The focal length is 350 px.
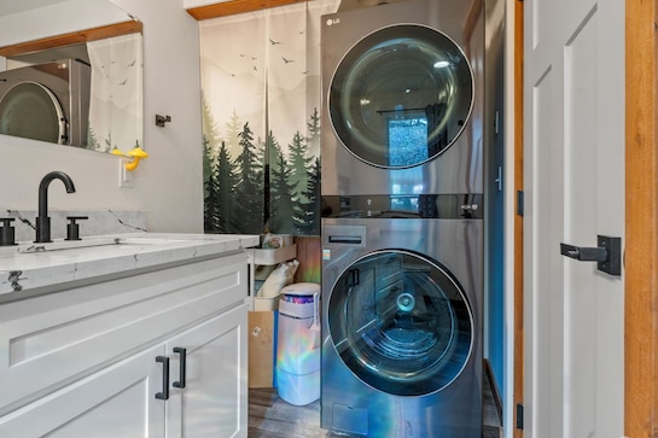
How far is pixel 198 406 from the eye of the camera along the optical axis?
1149 millimetres

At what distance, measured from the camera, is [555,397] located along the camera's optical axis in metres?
0.98

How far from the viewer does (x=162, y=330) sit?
3.23 feet

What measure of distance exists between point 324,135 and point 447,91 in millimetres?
571

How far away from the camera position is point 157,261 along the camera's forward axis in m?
0.92

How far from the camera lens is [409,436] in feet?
5.12

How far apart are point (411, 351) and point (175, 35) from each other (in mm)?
2124

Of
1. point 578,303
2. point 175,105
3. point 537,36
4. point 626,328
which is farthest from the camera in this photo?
point 175,105

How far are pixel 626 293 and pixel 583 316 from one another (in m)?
0.25

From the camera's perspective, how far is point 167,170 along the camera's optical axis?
1923 mm

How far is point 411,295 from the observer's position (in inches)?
60.5

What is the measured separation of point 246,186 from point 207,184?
299mm

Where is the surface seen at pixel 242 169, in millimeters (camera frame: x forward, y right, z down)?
(2101, -536, -306)

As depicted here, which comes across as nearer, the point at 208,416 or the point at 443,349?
the point at 208,416

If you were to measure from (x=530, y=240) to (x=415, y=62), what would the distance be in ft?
2.86

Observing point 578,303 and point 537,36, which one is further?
point 537,36

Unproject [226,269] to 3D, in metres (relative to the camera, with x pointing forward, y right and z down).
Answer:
(1.28, -0.38, 0.19)

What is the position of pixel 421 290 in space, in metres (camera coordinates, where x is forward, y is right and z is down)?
(1.52, 0.40, 0.30)

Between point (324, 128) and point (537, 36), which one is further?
point (324, 128)

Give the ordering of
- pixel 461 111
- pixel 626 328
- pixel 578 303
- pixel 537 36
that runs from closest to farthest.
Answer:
1. pixel 626 328
2. pixel 578 303
3. pixel 537 36
4. pixel 461 111

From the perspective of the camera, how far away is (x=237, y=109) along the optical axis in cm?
209

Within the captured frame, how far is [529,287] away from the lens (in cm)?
122

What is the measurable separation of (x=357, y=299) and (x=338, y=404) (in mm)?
506
